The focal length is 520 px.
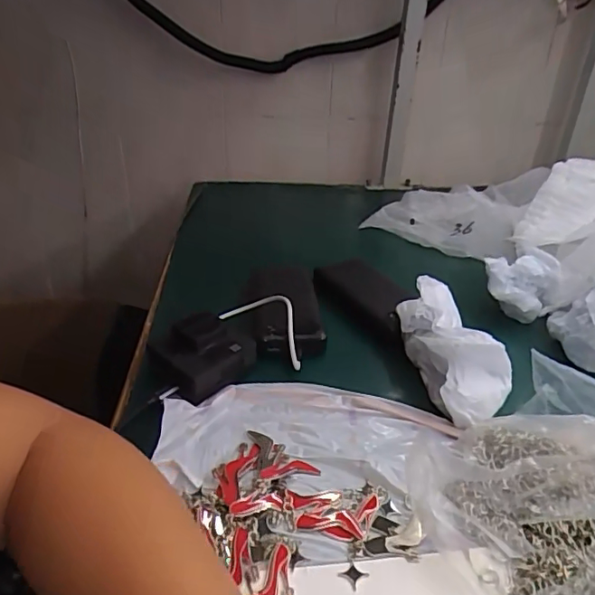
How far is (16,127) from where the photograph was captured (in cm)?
104.7

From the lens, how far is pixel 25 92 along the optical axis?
1.008m

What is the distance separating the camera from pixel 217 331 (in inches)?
18.80

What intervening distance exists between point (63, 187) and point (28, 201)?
9.1 centimetres

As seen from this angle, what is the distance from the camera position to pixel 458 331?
1.466ft

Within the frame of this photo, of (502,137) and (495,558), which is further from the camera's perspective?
(502,137)

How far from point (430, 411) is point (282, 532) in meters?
0.173

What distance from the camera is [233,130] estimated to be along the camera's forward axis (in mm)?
984

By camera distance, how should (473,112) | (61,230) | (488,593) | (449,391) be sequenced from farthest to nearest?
(61,230), (473,112), (449,391), (488,593)

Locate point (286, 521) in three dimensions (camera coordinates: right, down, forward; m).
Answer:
(-0.008, 0.155, 0.357)

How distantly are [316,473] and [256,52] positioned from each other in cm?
94.2

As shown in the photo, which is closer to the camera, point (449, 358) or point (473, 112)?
point (449, 358)

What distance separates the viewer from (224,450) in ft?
1.345

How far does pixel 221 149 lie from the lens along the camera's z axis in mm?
1020

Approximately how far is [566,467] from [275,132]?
0.765 metres

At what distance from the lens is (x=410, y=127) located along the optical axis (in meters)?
1.014

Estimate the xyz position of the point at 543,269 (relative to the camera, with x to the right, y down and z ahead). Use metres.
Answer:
(0.273, -0.031, 0.574)

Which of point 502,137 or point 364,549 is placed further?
point 502,137

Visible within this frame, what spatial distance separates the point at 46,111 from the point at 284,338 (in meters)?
0.819

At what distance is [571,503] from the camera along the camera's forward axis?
0.343 meters

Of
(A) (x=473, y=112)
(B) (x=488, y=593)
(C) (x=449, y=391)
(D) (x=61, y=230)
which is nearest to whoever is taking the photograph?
(B) (x=488, y=593)

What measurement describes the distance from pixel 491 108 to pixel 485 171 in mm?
143

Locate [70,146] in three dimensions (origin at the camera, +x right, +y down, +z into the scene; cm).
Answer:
(-47.0, -31.1, 106.4)
